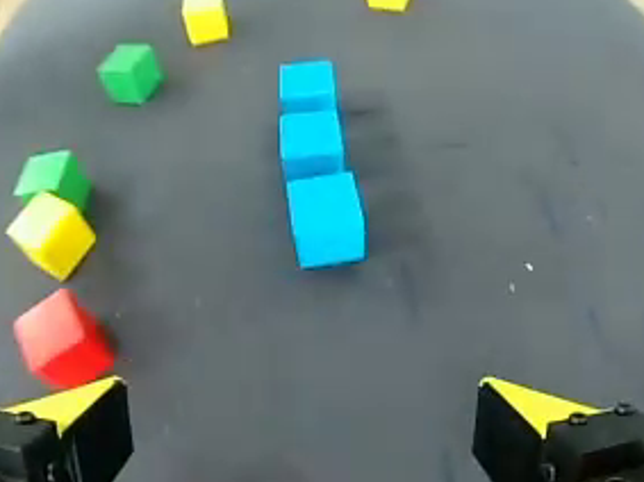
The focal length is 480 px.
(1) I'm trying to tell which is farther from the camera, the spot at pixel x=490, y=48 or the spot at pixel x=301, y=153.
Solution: the spot at pixel x=490, y=48
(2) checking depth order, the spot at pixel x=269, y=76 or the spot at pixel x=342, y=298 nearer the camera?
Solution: the spot at pixel x=342, y=298
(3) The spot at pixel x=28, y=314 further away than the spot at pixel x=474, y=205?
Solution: nope
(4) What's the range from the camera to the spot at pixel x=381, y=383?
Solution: 19.0 cm
